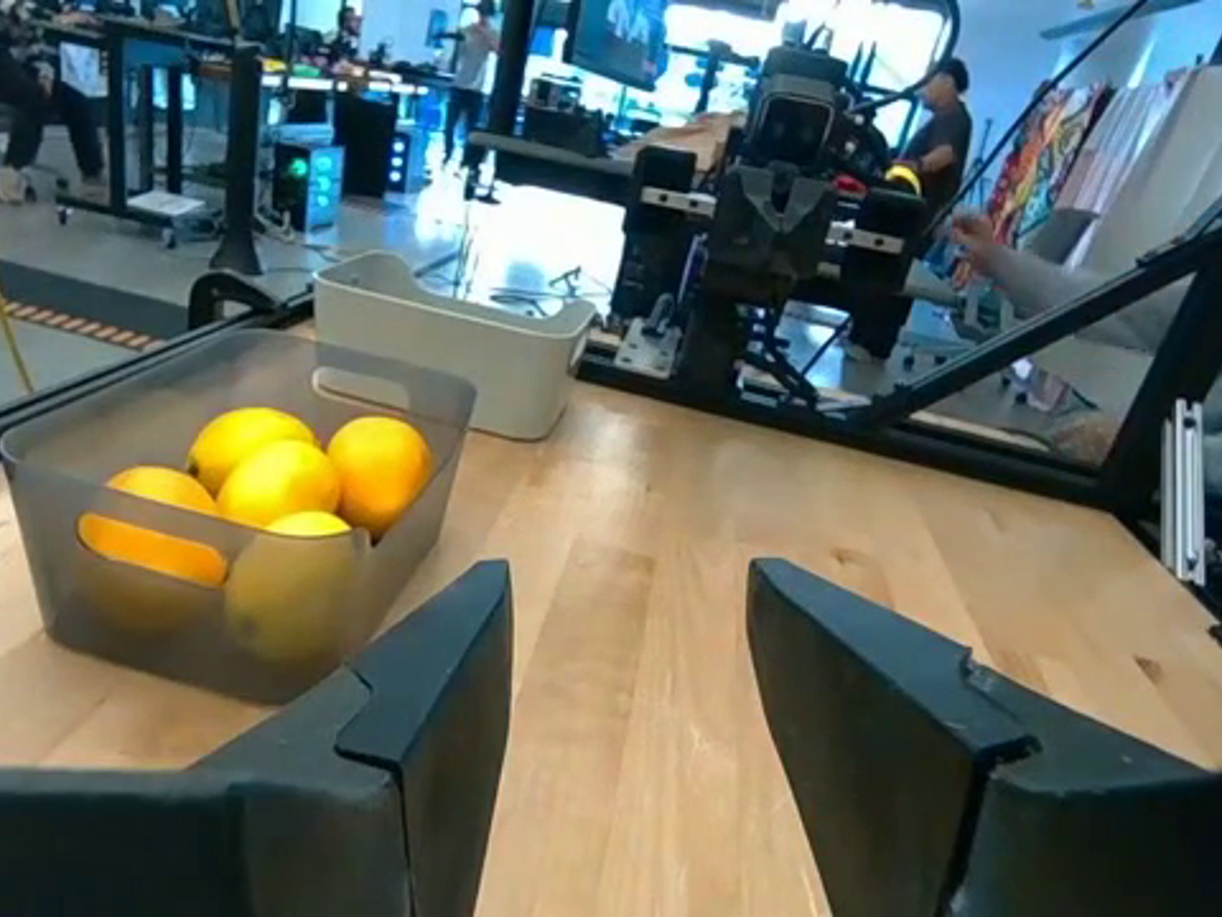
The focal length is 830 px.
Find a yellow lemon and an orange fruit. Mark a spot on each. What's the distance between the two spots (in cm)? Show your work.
Yellow lemon: pixel (281, 485), depth ≈ 36.2 cm
Orange fruit: pixel (123, 543), depth ≈ 29.0 cm
Gap across the image ≈ 3.7 cm
Depth gap = 36.2 − 29.0 = 7.2 cm
Distance = √(gap across the image² + depth gap²) = √(3.7² + 7.2²) = 8.1 cm
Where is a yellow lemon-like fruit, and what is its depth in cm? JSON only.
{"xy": [248, 429], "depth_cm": 40.3}
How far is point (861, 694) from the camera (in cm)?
7.5
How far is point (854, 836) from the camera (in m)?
0.077
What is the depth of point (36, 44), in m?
3.784
